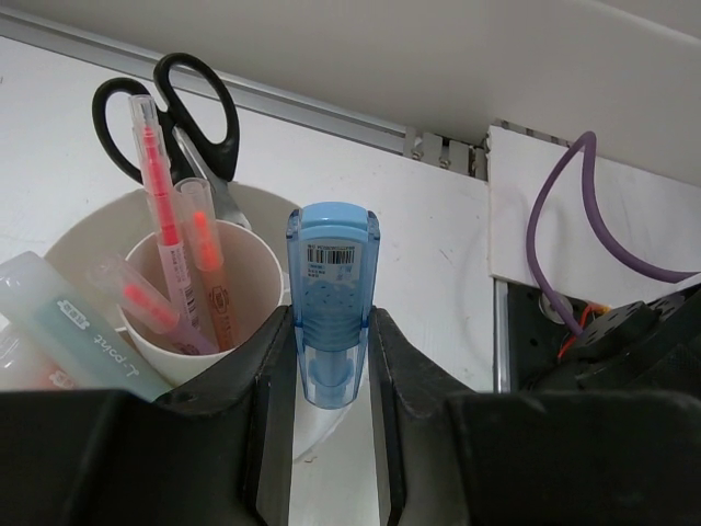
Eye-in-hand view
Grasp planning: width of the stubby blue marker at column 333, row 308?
0.024 metres
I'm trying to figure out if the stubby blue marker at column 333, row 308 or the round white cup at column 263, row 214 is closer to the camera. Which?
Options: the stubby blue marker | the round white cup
the stubby blue marker
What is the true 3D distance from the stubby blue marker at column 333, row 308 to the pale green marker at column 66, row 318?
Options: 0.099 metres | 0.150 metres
0.099 metres
